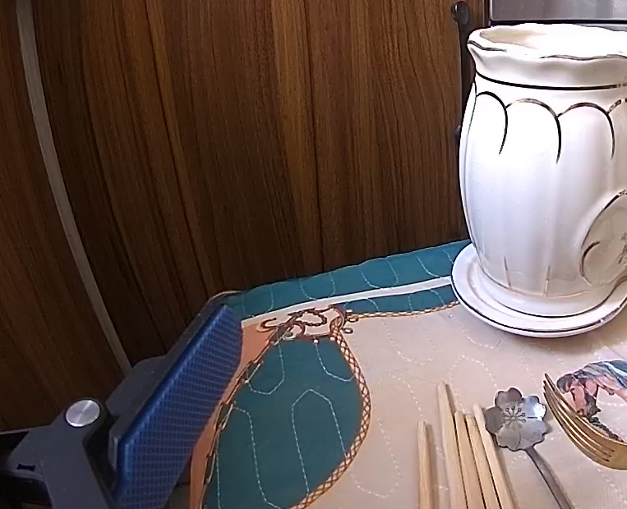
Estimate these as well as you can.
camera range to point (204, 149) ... 490 mm.
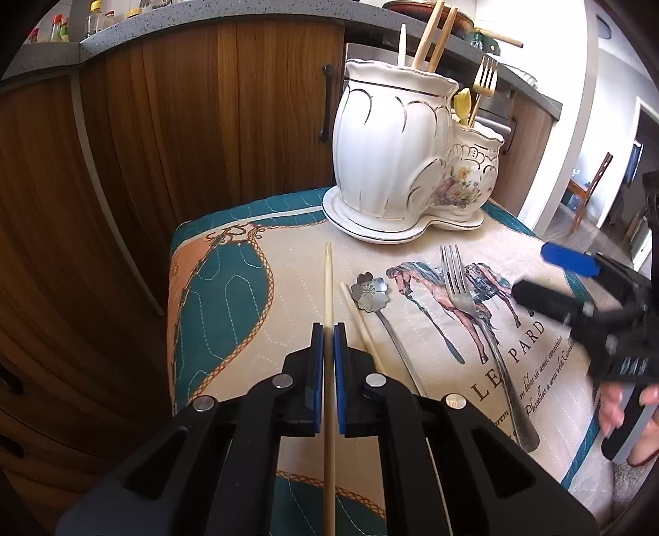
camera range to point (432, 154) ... 150 mm.
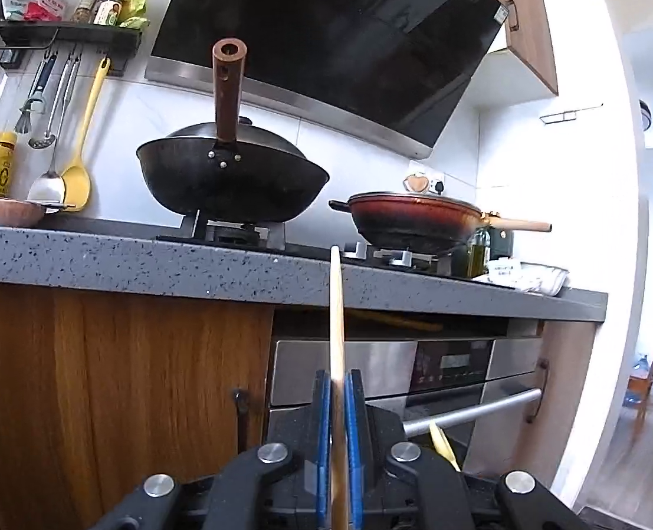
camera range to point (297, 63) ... 830 mm.
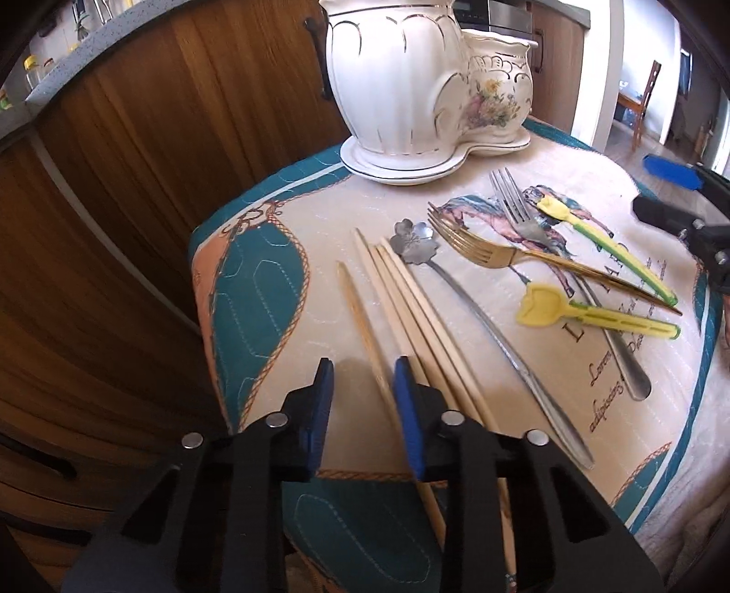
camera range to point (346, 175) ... 216 mm.
